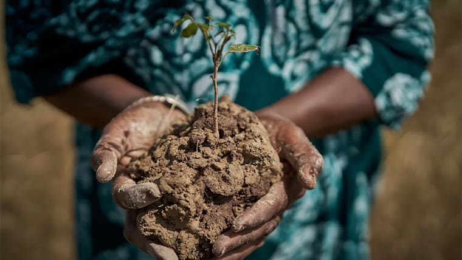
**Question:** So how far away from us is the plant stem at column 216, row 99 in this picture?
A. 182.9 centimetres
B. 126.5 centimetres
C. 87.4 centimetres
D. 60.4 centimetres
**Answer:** D

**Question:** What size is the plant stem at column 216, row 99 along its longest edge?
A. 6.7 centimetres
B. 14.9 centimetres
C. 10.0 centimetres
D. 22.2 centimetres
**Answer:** A

